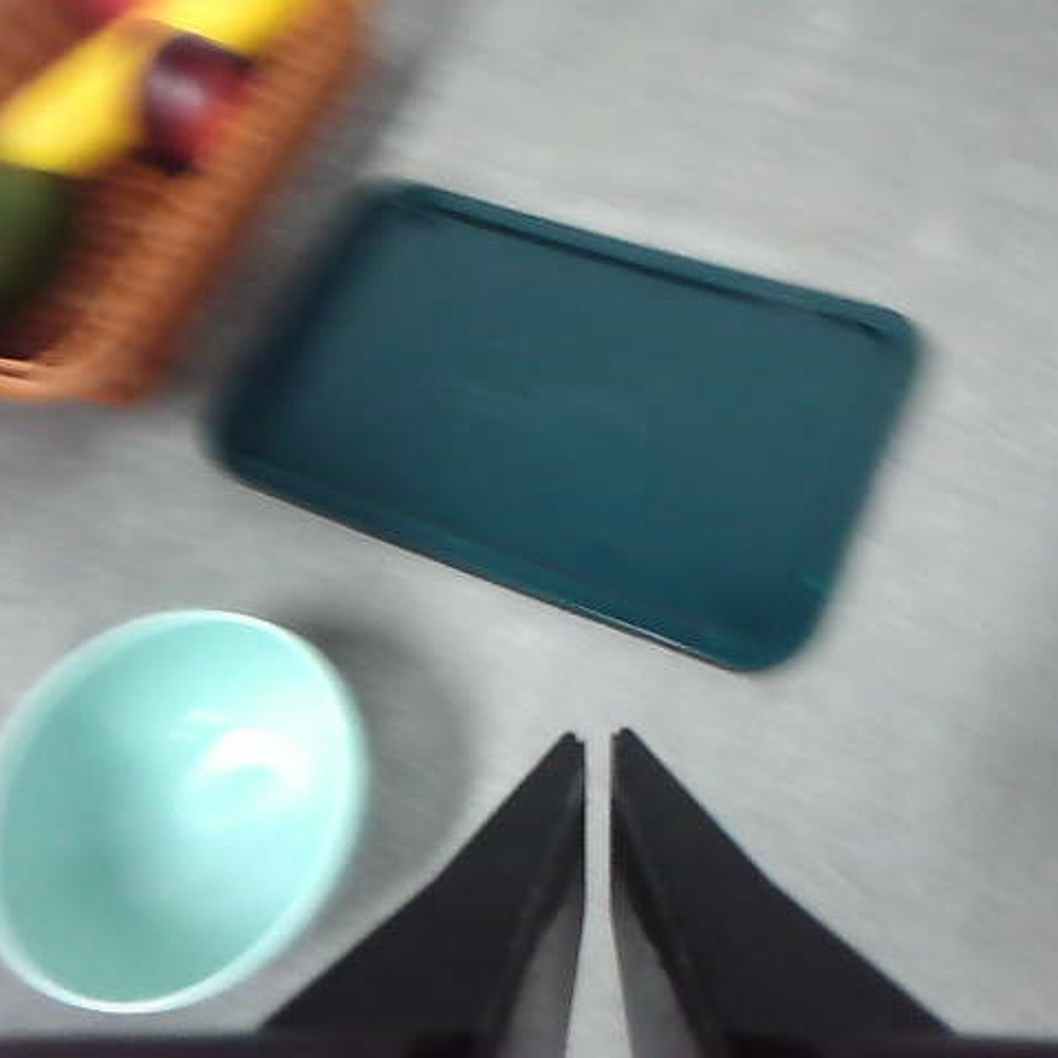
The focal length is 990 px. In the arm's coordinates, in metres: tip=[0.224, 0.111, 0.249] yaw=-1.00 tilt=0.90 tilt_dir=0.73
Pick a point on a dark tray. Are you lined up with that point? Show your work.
Dark tray: at (565, 422)
Going straight down, the gripper lands at: (727, 962)
Error right in the image ≈ -0.053 m
Error up in the image ≈ 0.203 m
Image right, in the arm's axes = (cos(yaw), sin(yaw)) = (cos(-1.00), sin(-1.00)) = (0.540, -0.841)
Image up, in the arm's axes = (-sin(yaw), cos(yaw)) = (0.841, 0.540)
Move = error right * image right + error up * image up = -0.053 * (0.540, -0.841) + 0.203 * (0.841, 0.540) = (0.142, 0.154) m
New position = tip + move = (0.224, 0.111) + (0.142, 0.154) = (0.366, 0.265) m
Length of the move = sqrt(0.142^2 + 0.154^2) = 0.209 m
Lined up (within 0.02 m)? 0.209 >= 0.02, so no
